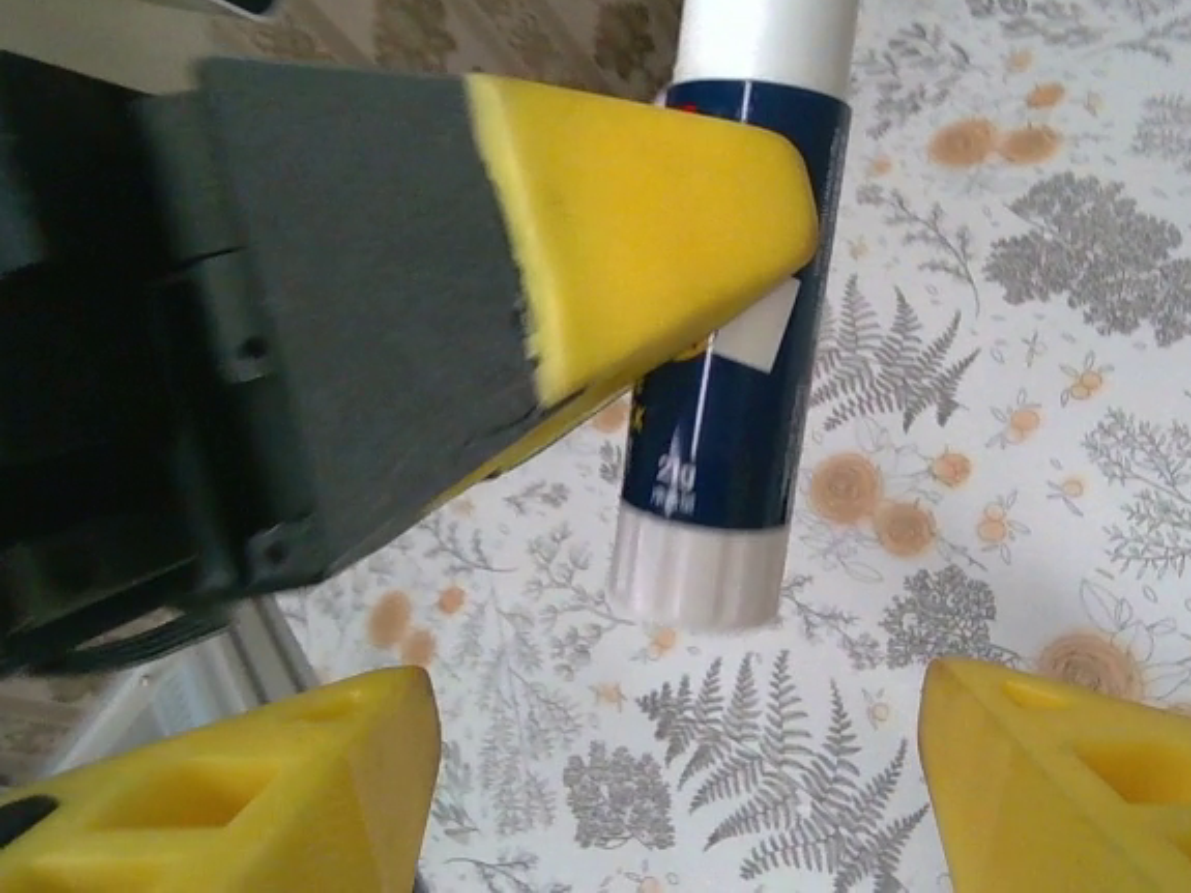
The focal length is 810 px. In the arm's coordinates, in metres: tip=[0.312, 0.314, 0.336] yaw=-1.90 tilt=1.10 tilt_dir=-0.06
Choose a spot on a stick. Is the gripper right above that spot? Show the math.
Stick: pixel (717, 436)
Spot straight below the gripper: (1037, 862)
Gap right in the picture ≈ 0.009 m (measured in the arm's xy plane; from this camera angle, the point appears left of the landing spot)
Gap up in the picture ≈ 0.032 m
Picture right, in the arm's axes = (cos(yaw), sin(yaw)) = (cos(-1.90), sin(-1.90)) = (-0.323, -0.946)
Picture up, in the arm's axes = (-sin(yaw), cos(yaw)) = (0.946, -0.323)
Move = gap right × picture right + gap up × picture up = 0.009 × (-0.323, -0.946) + 0.032 × (0.946, -0.323) = (0.027, -0.019) m
Target = tip + move = (0.312, 0.314) + (0.027, -0.019) = (0.339, 0.295) m
Distance to move = √(0.027² + (-0.019)²) = 0.033 m
Lined up (within 0.02 m)? 0.033 ≥ 0.02, so no
